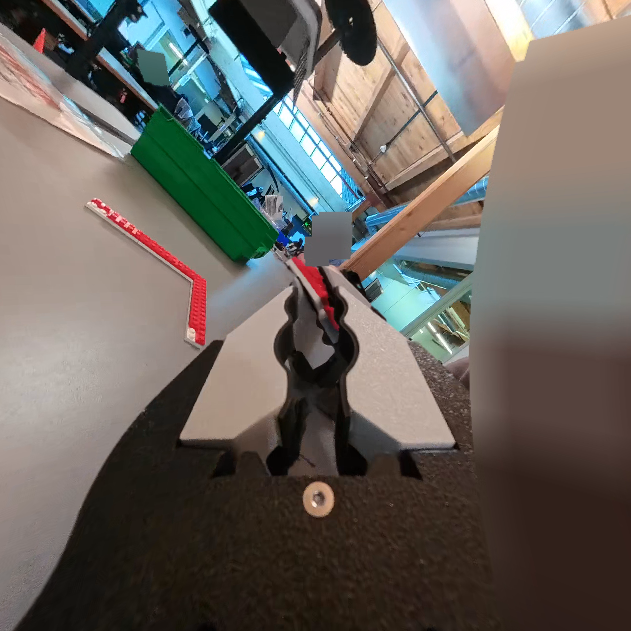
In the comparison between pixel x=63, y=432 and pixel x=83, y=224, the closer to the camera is pixel x=63, y=432.
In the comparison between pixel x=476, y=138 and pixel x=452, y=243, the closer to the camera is pixel x=476, y=138.
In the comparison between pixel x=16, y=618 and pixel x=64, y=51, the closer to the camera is pixel x=16, y=618.
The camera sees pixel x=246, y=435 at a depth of 6.5 cm.
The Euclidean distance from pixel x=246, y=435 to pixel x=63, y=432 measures 10.1 cm.
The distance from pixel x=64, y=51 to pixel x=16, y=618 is 606.0 cm.
